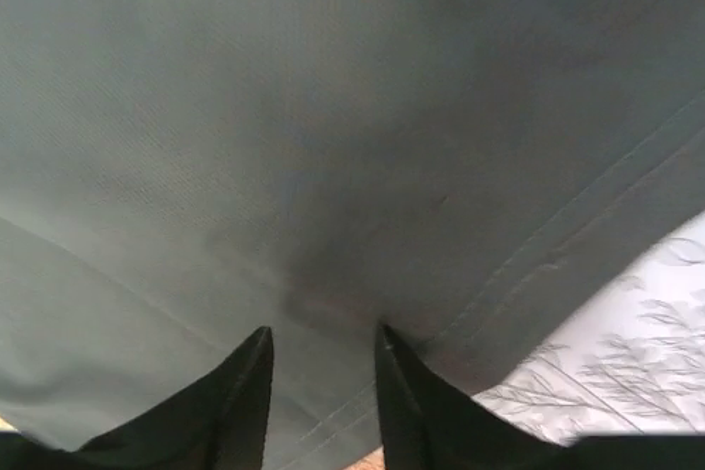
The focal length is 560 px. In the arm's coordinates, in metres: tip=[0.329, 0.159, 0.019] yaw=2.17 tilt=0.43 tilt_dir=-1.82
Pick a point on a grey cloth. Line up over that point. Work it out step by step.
Grey cloth: pixel (164, 139)
Spot straight below the gripper: (330, 321)
Error right in the image: about -0.044 m
Error up in the image: about 0.048 m
Image right, in the arm's axes = (cos(yaw), sin(yaw)) = (cos(2.17), sin(2.17)) = (-0.564, 0.826)
Image up, in the arm's axes = (-sin(yaw), cos(yaw)) = (-0.826, -0.564)
Move = error right * image right + error up * image up = -0.044 * (-0.564, 0.826) + 0.048 * (-0.826, -0.564) = (-0.015, -0.063) m
Target = tip + move = (0.329, 0.159) + (-0.015, -0.063) = (0.314, 0.096) m
Distance to move = sqrt((-0.015)^2 + (-0.063)^2) = 0.065 m
Already lined up (within 0.02 m)? 0.065 >= 0.02, so no
